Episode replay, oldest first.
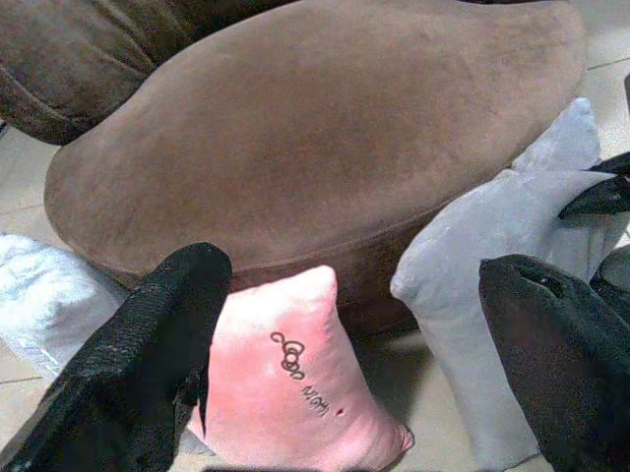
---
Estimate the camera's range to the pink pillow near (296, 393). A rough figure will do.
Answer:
413 mm
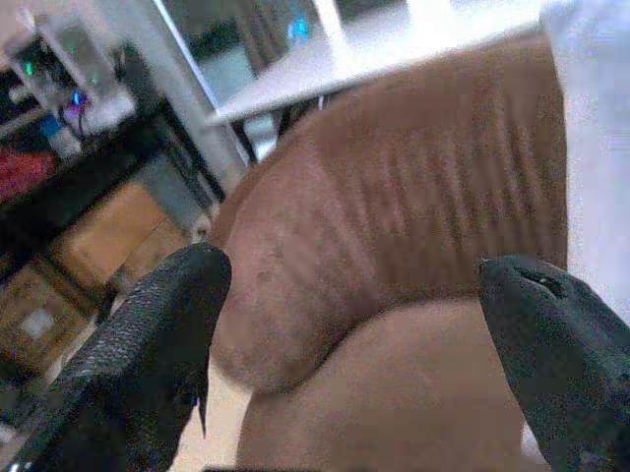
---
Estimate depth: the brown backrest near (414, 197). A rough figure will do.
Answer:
643 mm
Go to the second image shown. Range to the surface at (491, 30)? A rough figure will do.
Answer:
675 mm
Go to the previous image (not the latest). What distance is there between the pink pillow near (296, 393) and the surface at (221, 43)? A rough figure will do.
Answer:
546 mm
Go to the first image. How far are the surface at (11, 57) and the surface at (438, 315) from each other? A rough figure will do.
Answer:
640 mm
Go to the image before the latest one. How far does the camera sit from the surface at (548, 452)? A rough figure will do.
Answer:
76 mm
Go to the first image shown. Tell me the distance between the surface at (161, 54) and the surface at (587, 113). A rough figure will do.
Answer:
663 mm
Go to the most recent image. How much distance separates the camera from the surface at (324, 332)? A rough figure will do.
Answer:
718 mm
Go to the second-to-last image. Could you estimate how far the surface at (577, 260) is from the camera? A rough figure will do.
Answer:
339 mm
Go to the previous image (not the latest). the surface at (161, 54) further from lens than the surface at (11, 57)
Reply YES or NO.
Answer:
YES
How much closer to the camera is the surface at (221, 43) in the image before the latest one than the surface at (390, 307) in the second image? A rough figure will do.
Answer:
109 mm
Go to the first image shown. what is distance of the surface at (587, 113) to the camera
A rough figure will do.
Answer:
385 mm
